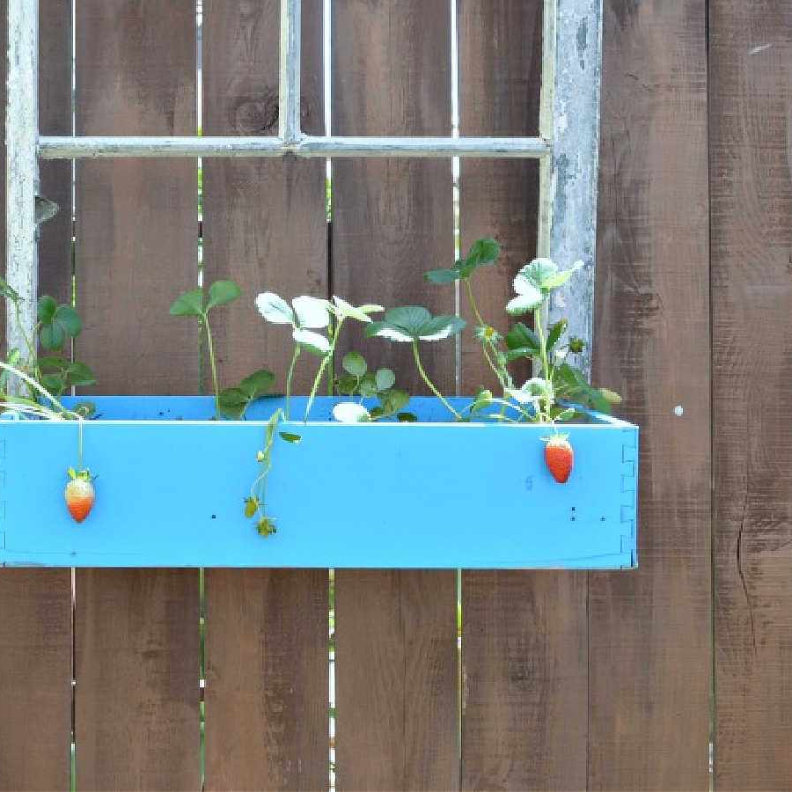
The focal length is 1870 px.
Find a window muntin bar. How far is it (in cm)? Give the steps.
Pixel: (291, 148)
Opposite edges: (38, 148), (549, 148)
Size in pixels = 549 - 38 = 511 px
True size ~ 53.5 cm
Distance from the camera = focal length * true size / size in pixels = 1870 * 53.5 / 511 = 195.8 cm
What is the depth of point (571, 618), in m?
2.074
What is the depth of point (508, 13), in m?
2.069
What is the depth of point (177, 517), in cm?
172.7
